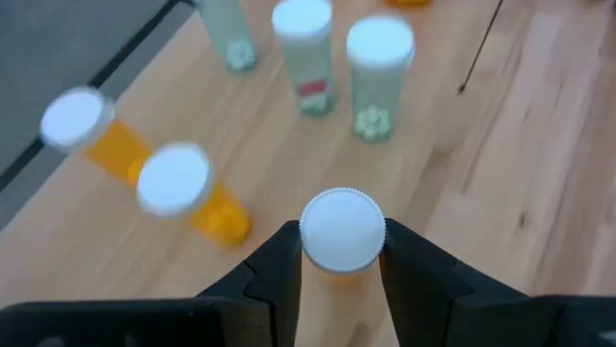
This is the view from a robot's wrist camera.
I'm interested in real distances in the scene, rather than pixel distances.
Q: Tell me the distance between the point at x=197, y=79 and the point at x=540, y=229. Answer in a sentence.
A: The straight-line distance between the point at x=197, y=79 and the point at x=540, y=229 is 31.3 cm.
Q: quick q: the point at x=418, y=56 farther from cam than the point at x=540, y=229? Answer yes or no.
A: no
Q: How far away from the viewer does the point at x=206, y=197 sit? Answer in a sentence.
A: From where the picture was taken, the point at x=206, y=197 is about 11.6 cm away.
